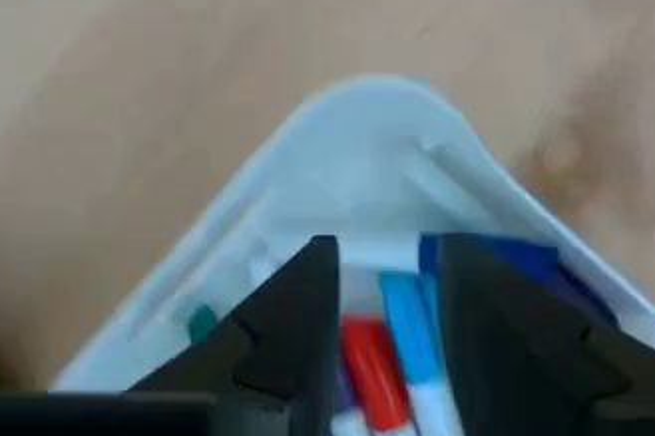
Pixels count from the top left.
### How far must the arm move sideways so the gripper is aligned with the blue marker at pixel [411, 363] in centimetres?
right 2.3

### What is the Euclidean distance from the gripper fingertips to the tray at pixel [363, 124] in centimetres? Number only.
10.8

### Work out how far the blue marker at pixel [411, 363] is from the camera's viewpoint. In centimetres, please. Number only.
20.7

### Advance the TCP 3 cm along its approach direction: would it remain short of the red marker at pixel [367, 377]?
Yes.

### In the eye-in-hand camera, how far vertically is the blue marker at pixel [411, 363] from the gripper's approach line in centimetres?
down 8.0

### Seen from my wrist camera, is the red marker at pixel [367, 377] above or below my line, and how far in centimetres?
down 8.5

